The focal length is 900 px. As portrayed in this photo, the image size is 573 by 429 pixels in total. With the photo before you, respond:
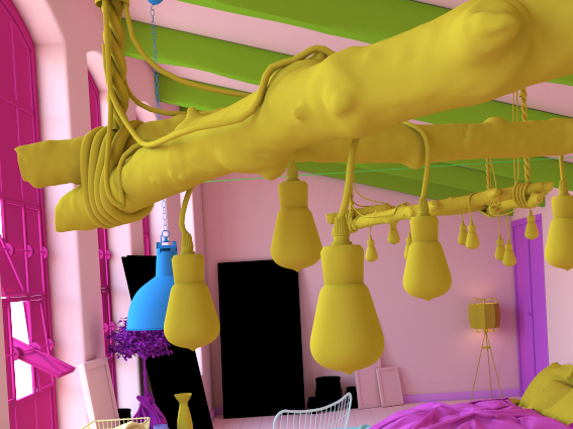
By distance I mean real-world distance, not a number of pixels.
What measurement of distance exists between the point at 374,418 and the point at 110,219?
10357 mm

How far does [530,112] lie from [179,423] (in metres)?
3.79

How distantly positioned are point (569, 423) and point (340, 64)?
825 cm

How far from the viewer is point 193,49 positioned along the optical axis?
746 centimetres

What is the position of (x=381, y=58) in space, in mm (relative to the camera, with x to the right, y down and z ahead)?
(111, -181, 1057)

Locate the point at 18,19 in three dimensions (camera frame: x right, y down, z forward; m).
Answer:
(-1.61, -1.17, 5.66)

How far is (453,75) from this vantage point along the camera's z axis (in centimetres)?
98

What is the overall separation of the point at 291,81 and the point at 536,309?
1122 cm

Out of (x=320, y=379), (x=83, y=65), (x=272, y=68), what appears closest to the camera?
(x=272, y=68)

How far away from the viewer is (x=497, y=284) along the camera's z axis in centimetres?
1292

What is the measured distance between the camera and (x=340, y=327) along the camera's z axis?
1168 mm

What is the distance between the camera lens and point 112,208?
68.3 inches

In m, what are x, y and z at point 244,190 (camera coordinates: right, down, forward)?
(-0.60, -0.34, 13.10)

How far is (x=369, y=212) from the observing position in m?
7.29

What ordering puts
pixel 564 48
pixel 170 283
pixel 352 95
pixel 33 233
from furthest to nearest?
1. pixel 33 233
2. pixel 170 283
3. pixel 352 95
4. pixel 564 48

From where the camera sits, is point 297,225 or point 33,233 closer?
point 297,225

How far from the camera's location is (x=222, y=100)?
945 centimetres

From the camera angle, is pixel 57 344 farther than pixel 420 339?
No

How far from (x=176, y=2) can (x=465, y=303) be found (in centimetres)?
766

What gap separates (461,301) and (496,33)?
12314 millimetres

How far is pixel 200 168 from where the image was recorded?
1435mm

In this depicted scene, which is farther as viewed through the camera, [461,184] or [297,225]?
[461,184]

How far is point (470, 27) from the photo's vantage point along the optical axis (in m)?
0.93
